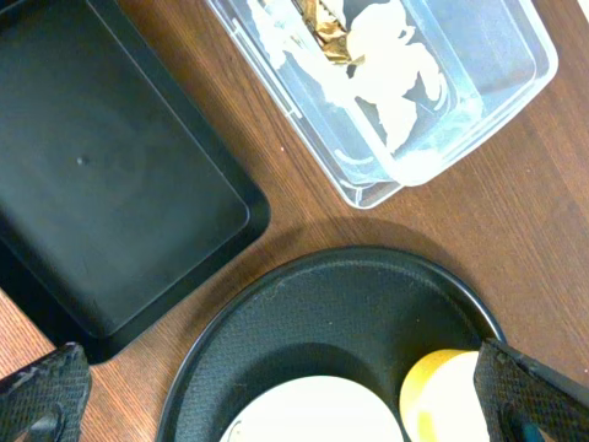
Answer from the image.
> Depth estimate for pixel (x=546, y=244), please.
approximately 0.457 metres
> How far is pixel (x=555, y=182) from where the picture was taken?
approximately 0.464 metres
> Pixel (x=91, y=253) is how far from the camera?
approximately 0.313 metres
